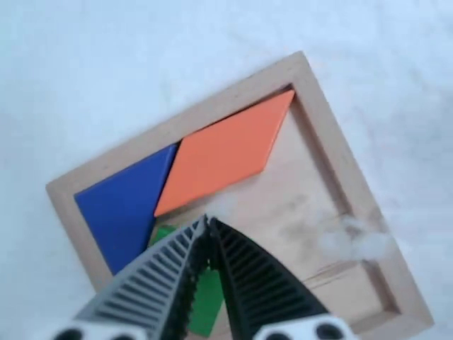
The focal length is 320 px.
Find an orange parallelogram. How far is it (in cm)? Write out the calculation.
Pixel: (227, 152)
Edges: (211, 125), (237, 182)
Apparent size = sqrt((237 - 211)^2 + (182 - 125)^2) = 63 px
True size: about 2.8 cm
Distance = focal length * true size / apparent size = 320 * 2.8 / 63 = 14.2 cm
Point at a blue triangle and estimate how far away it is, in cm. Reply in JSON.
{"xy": [124, 205], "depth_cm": 14.5}
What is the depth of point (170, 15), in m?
0.14
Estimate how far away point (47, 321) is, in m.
0.15
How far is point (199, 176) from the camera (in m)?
0.14
